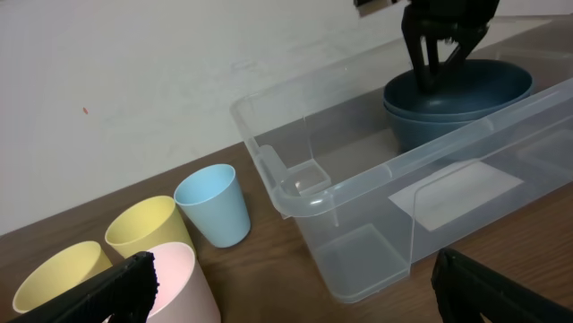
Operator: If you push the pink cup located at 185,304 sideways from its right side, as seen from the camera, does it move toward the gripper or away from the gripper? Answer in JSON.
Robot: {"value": "away from the gripper"}
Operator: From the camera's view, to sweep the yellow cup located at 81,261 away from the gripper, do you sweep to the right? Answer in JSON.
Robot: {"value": "no"}
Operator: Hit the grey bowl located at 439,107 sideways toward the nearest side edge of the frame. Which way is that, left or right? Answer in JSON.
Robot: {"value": "right"}
